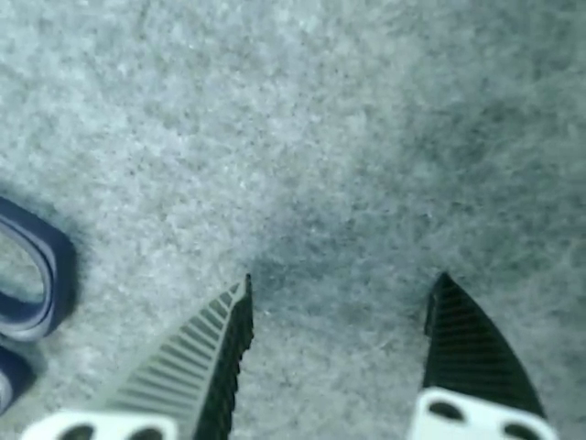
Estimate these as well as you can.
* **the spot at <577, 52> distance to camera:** 0.118 metres
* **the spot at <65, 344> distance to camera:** 0.158 metres
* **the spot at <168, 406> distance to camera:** 0.079 metres
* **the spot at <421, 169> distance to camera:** 0.130 metres
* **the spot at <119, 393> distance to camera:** 0.083 metres
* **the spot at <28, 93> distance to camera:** 0.129 metres
